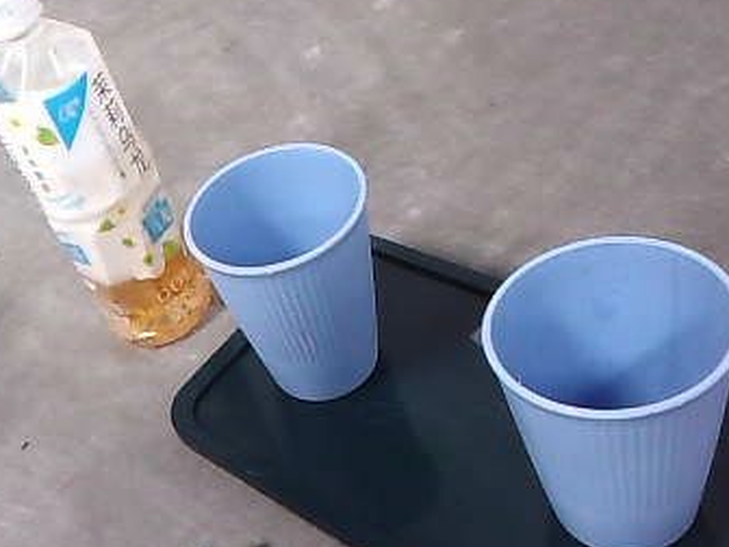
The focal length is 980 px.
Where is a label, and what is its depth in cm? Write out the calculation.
Pixel: (74, 144)
Edge pixels: (42, 203), (147, 148)
Size in the image = √((147 − 42)² + (203 − 148)²) = 119 px
True size ≈ 5.7 cm
Distance = focal length × true size ÷ size in the image = 980 × 5.7 ÷ 119 = 46.9 cm
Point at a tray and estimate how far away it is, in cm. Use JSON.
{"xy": [408, 467], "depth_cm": 44.0}
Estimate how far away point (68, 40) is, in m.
0.424
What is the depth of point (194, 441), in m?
0.485
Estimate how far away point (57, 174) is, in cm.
44.4
